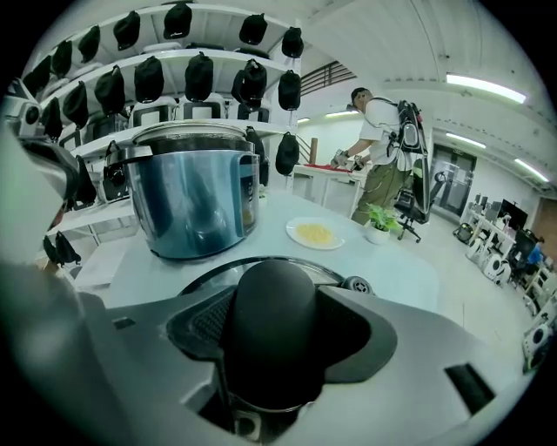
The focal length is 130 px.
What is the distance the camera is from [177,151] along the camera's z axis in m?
0.12

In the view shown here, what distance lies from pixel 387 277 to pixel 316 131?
5231 mm

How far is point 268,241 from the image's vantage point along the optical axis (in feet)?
0.91

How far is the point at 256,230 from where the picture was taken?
31.5 centimetres

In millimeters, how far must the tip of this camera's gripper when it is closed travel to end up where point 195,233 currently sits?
133

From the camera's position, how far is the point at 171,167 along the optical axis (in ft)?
0.41

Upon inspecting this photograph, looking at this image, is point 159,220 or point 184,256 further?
point 184,256

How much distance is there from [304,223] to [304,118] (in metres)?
5.42

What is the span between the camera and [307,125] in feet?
13.80

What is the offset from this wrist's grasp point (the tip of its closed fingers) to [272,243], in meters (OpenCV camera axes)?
(-0.002, -0.008, 0.166)

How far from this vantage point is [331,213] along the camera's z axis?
1.443ft

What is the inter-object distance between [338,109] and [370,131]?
12.685 ft

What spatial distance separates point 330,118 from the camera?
3.57 m

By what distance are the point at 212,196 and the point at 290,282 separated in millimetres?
145

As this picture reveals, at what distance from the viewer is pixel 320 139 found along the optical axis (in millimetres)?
4003

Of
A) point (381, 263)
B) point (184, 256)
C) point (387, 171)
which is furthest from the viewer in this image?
point (387, 171)

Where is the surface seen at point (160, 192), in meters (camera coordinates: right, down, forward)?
(-0.146, -0.037, 0.130)

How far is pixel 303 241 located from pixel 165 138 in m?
0.29

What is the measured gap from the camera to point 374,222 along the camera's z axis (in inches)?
11.00

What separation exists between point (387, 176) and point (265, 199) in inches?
43.01

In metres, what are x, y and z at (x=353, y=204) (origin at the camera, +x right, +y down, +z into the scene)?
(1.099, -0.251, 1.714)

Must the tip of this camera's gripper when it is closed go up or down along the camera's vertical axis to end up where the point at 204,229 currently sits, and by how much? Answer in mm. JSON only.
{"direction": "up", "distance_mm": 42}

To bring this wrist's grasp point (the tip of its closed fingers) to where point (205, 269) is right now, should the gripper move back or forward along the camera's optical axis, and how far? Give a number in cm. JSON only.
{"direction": "forward", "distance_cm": 8.2}

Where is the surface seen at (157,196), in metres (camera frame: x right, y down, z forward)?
(-0.151, -0.032, 0.132)

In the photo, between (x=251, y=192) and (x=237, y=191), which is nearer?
(x=237, y=191)

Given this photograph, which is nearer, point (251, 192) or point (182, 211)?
point (182, 211)

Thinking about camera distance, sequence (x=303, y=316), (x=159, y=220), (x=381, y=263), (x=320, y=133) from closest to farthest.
(x=303, y=316) → (x=159, y=220) → (x=381, y=263) → (x=320, y=133)
